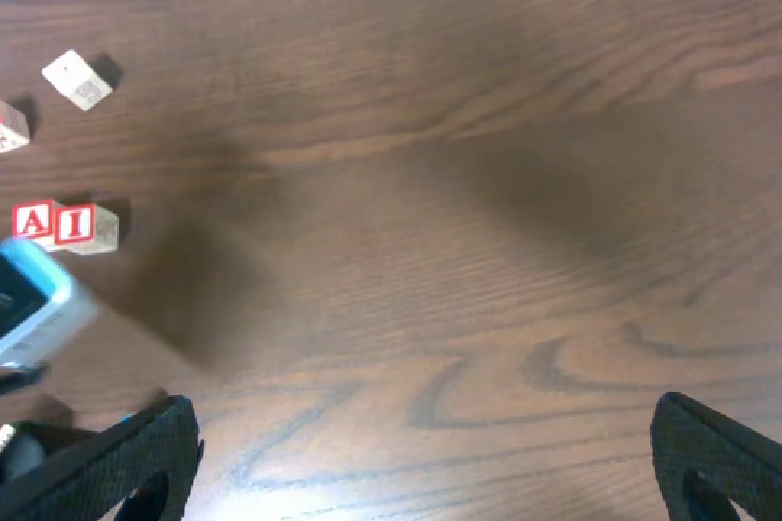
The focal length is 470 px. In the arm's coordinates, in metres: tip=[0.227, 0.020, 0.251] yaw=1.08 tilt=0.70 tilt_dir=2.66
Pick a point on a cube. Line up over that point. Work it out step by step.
Cube: at (86, 223)
Going straight down, the gripper lands at: (422, 402)
Gap right in the image ≈ -0.253 m
Gap up in the image ≈ 0.126 m
Image right, in the arm's axes = (cos(yaw), sin(yaw)) = (cos(1.08), sin(1.08)) = (0.471, 0.882)
Image up, in the arm's axes = (-sin(yaw), cos(yaw)) = (-0.882, 0.471)
Move = gap right × image right + gap up × image up = -0.253 × (0.471, 0.882) + 0.126 × (-0.882, 0.471) = (-0.230, -0.164) m
Target = tip + move = (0.227, 0.020) + (-0.230, -0.164) = (-0.003, -0.144) m
Distance to move = √((-0.230)² + (-0.164)²) = 0.282 m
Lined up to begin with (within 0.02 m)? 0.282 ≥ 0.02, so no
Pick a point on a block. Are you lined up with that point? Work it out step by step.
Block: at (70, 74)
Going straight down, the gripper lands at: (422, 402)
Gap right in the image ≈ -0.291 m
Gap up in the image ≈ 0.254 m
Image right, in the arm's axes = (cos(yaw), sin(yaw)) = (cos(1.08), sin(1.08)) = (0.471, 0.882)
Image up, in the arm's axes = (-sin(yaw), cos(yaw)) = (-0.882, 0.471)
Move = gap right × image right + gap up × image up = -0.291 × (0.471, 0.882) + 0.254 × (-0.882, 0.471) = (-0.361, -0.137) m
Target = tip + move = (0.227, 0.020) + (-0.361, -0.137) = (-0.134, -0.117) m
Distance to move = √((-0.361)² + (-0.137)²) = 0.386 m
Lined up (within 0.02 m)? 0.386 ≥ 0.02, so no
